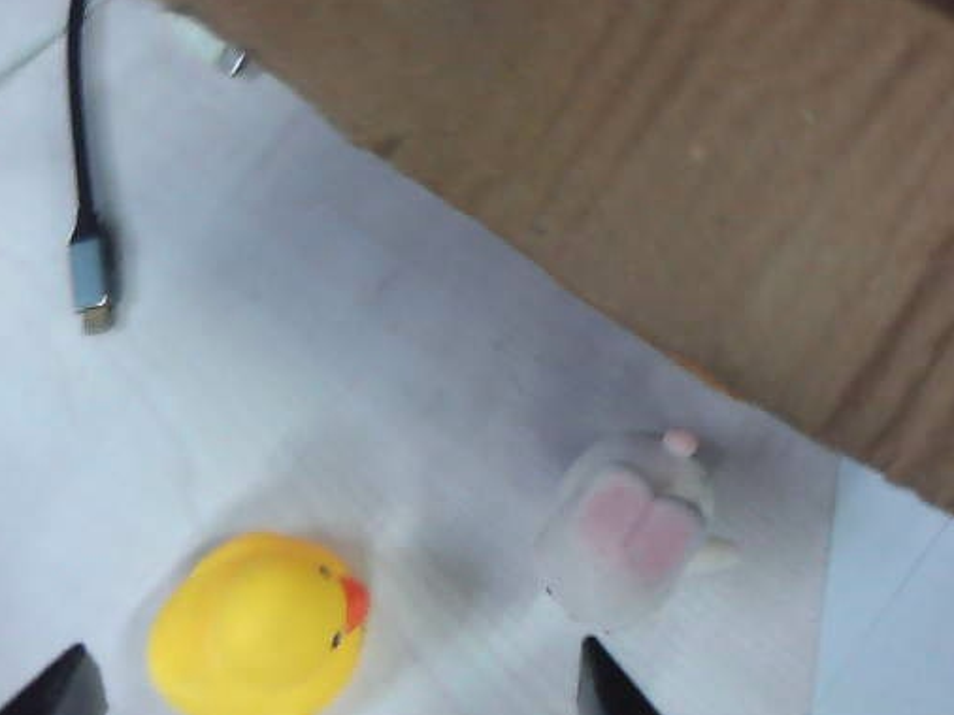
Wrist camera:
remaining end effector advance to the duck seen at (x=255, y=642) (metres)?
The duck seen at (x=255, y=642): 0.056 metres.
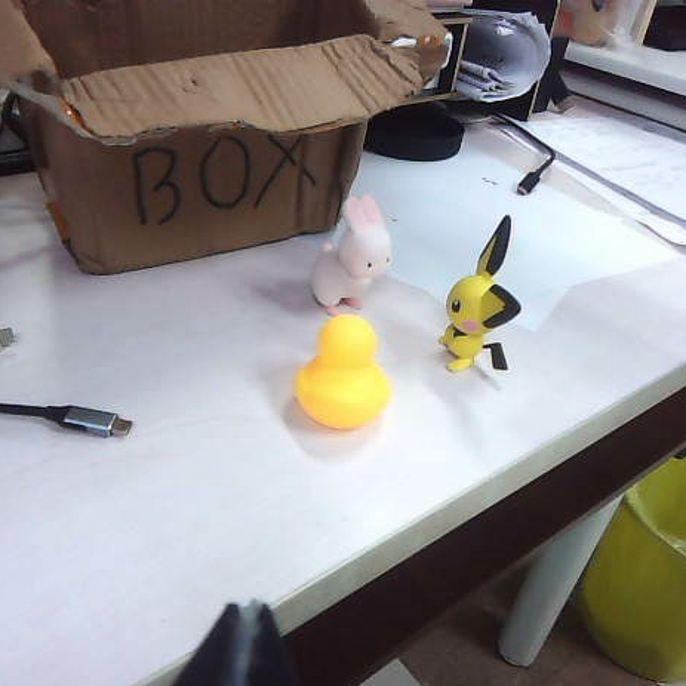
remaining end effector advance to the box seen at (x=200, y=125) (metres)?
The box seen at (x=200, y=125): 0.237 metres.
